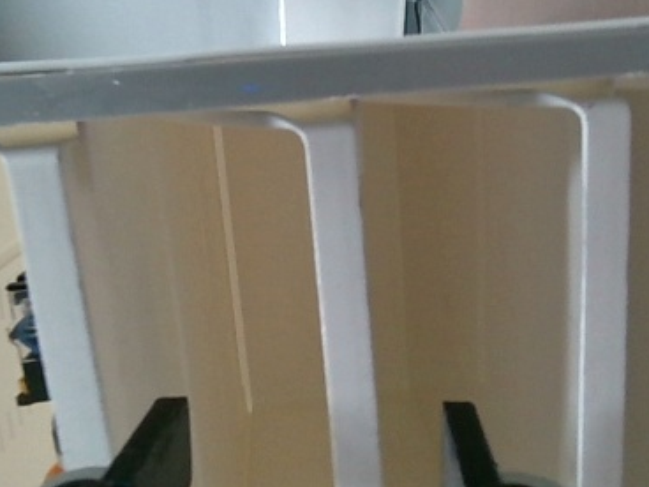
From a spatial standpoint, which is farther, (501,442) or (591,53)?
(501,442)

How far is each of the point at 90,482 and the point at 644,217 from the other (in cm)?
19.9

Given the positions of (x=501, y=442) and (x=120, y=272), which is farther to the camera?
(x=501, y=442)

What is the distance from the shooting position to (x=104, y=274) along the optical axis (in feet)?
0.59

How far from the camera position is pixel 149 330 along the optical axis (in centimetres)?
22.3

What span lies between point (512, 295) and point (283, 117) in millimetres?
133

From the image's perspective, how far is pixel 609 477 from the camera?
0.19 meters

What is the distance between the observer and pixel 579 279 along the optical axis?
0.18 meters

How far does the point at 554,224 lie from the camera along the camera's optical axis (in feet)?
0.63

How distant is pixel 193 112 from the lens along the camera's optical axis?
14.7cm

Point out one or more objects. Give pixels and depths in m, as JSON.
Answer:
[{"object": "white drawer-front rib", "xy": [334, 350], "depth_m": 0.171}]

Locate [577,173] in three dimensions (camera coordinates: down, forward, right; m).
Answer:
(-0.018, 0.168, 0.063)

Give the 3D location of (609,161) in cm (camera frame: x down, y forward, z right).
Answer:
(-2.0, 16.1, 6.9)

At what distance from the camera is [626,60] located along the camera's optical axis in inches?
5.79

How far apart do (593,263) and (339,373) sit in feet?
0.23

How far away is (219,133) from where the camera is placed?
0.47 m

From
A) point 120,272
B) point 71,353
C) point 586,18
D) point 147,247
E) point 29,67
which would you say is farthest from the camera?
point 586,18

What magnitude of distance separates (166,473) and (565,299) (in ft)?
0.38
